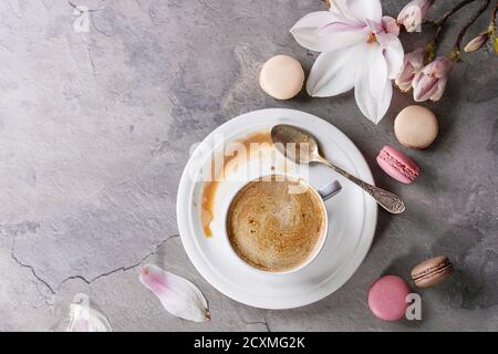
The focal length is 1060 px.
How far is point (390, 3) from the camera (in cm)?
99.7
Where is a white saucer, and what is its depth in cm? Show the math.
Location: (339, 208)
Edges: (195, 263), (372, 177)
Apparent size = sqrt((372 - 195)^2 + (263 - 177)^2) = 197 px
Physical size ≈ 17.8 cm
Depth = focal length * physical size / apparent size = 1060 * 17.8 / 197 = 95.8 cm
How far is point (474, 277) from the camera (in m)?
0.99
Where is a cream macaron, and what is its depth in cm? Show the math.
Location: (281, 76)
Edges: (259, 81), (303, 72)
Apparent size = sqrt((303 - 259)^2 + (81 - 72)^2) = 45 px
Physical size ≈ 4.2 cm
Depth = focal length * physical size / apparent size = 1060 * 4.2 / 45 = 98.9 cm
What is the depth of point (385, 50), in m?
0.92
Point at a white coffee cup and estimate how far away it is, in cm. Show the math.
Location: (321, 197)
Edges: (230, 250), (341, 188)
Apparent size = sqrt((341 - 230)^2 + (250 - 188)^2) = 127 px
Physical size ≈ 11.4 cm
Depth = focal length * physical size / apparent size = 1060 * 11.4 / 127 = 95.1 cm
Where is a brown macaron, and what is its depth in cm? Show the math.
Location: (432, 271)
Edges: (413, 280), (450, 263)
Apparent size = sqrt((450 - 413)^2 + (280 - 263)^2) = 41 px
Physical size ≈ 3.8 cm
Depth = focal length * physical size / apparent size = 1060 * 3.8 / 41 = 98.2 cm
